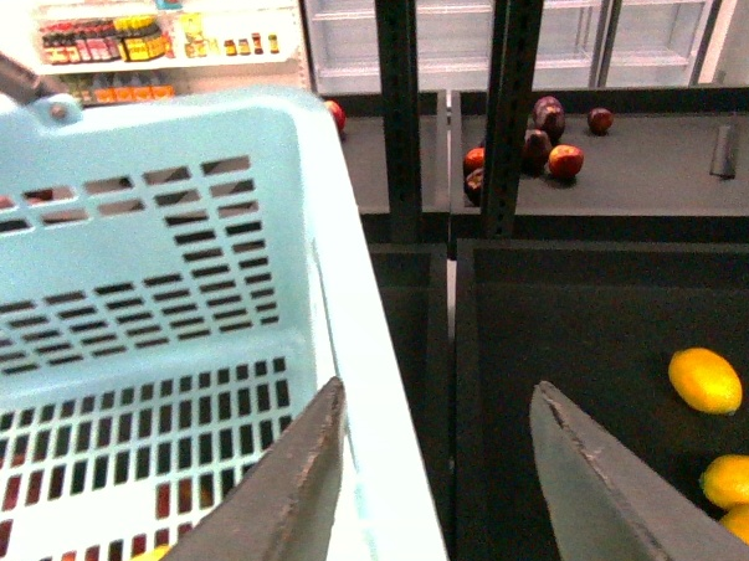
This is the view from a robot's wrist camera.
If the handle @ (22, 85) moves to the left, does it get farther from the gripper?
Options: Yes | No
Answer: Yes
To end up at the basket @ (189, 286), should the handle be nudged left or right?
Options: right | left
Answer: right
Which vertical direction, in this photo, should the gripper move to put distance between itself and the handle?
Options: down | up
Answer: down
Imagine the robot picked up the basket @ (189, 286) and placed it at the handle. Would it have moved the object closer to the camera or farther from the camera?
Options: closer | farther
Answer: closer
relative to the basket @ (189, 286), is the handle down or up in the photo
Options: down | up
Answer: up
